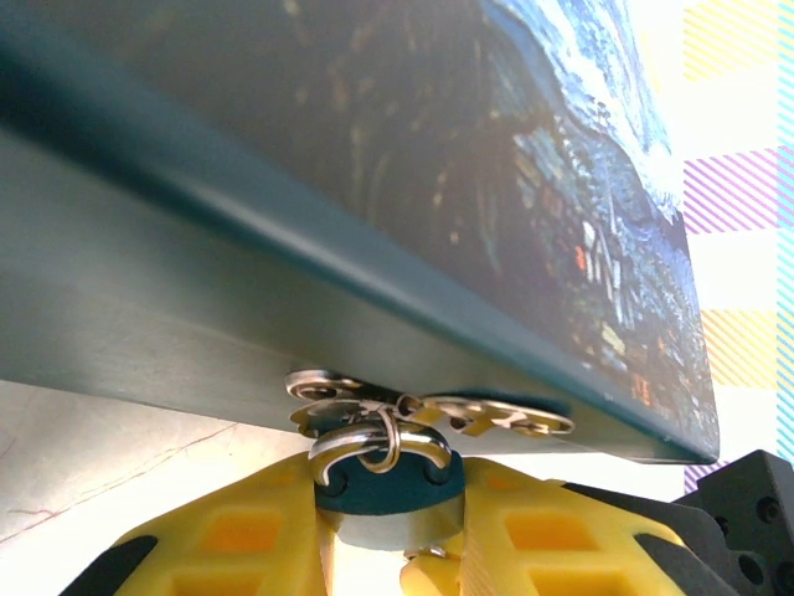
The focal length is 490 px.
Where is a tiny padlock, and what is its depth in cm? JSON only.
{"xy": [398, 502], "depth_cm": 7.7}
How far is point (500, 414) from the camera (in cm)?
7.2
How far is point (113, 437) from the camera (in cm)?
10.6
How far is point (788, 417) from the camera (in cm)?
51.7
